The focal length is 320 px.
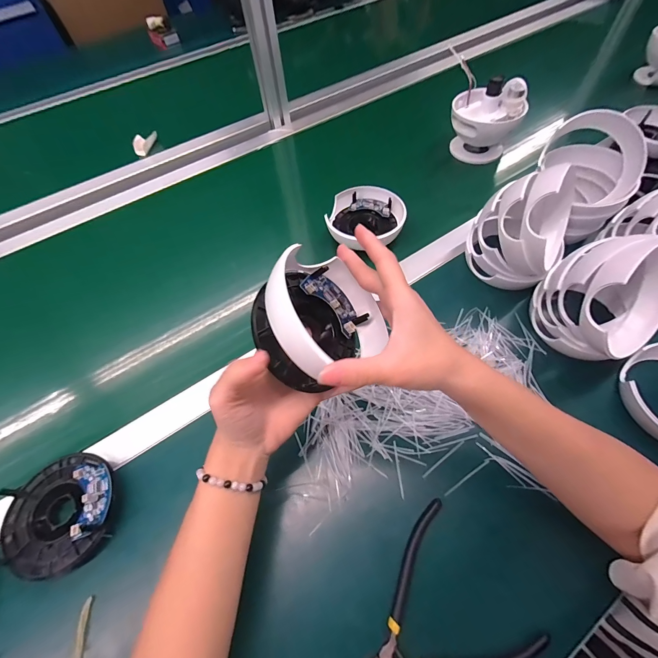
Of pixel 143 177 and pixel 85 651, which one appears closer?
pixel 85 651

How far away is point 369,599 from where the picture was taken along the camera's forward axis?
26.7 centimetres

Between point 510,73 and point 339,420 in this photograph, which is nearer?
point 339,420

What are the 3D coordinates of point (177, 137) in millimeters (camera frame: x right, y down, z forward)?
(-629, -794, 1312)

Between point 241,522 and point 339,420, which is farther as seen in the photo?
point 339,420

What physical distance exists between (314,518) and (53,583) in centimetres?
24.1

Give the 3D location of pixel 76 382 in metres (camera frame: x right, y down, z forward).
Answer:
(-1.018, 0.217, 1.277)

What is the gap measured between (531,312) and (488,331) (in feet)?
0.194

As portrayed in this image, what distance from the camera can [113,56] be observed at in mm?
1857

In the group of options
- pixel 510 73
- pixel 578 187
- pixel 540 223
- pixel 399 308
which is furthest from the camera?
pixel 510 73

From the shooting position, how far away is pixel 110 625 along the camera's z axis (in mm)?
277

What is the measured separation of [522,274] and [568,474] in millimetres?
232

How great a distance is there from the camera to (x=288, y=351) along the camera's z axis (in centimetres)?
21.3

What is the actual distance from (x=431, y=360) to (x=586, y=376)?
11.02 inches

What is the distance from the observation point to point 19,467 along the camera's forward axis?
0.508m

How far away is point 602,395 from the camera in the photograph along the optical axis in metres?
0.360

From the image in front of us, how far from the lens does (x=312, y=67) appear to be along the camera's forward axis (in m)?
1.207

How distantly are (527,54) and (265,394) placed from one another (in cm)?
156.0

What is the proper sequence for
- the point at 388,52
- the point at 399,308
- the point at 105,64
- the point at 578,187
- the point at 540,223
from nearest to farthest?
the point at 399,308 → the point at 540,223 → the point at 578,187 → the point at 388,52 → the point at 105,64

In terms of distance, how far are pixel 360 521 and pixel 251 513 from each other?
0.107 m

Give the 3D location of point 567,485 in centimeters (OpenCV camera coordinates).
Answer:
(18.8, 12.4, 24.9)

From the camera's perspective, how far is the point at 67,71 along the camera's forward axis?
1.838m

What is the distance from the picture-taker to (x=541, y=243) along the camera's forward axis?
0.335m
